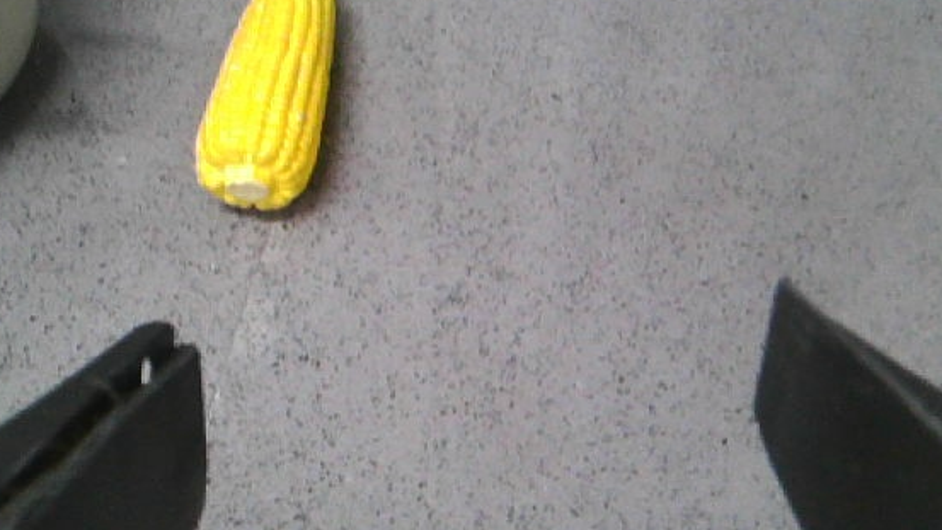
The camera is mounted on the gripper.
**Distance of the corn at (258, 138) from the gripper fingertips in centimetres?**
Around 24.9 centimetres, I'd say.

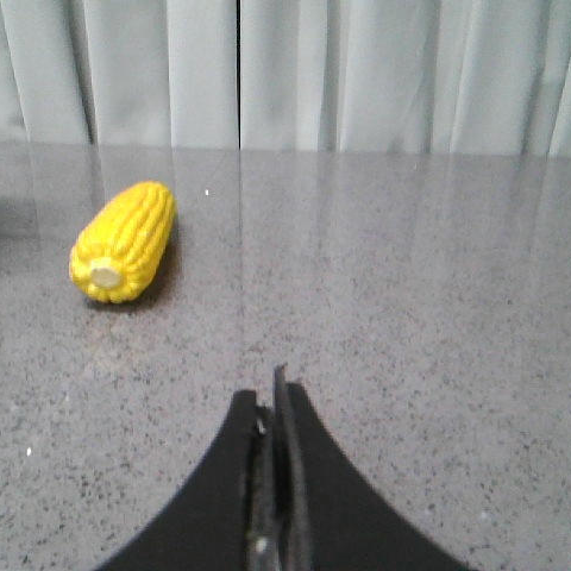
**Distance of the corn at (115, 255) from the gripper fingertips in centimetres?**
Around 24.2 centimetres, I'd say.

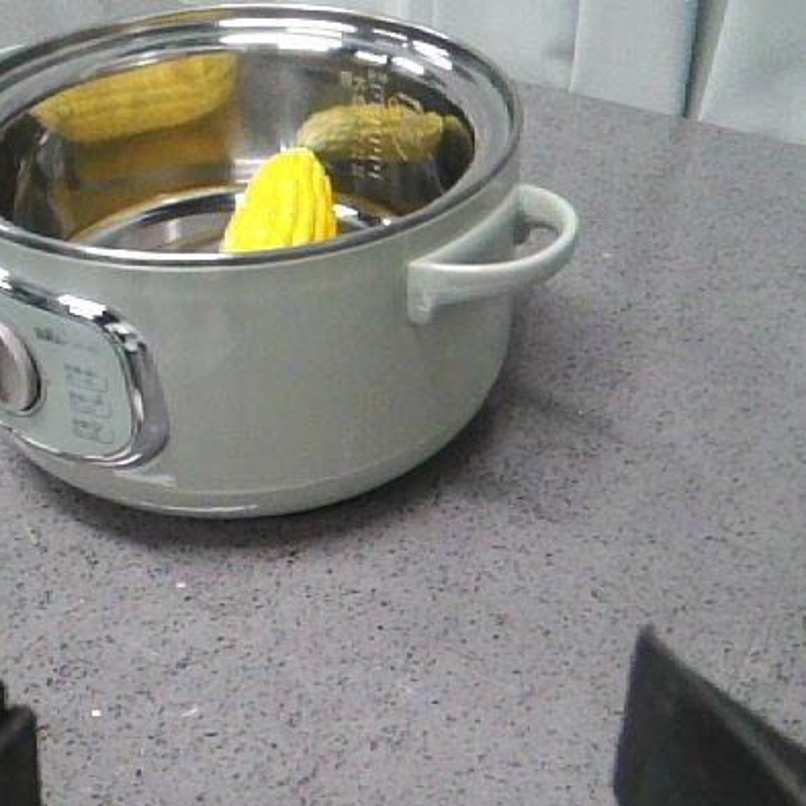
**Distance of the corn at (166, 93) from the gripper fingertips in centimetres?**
Around 43.9 centimetres, I'd say.

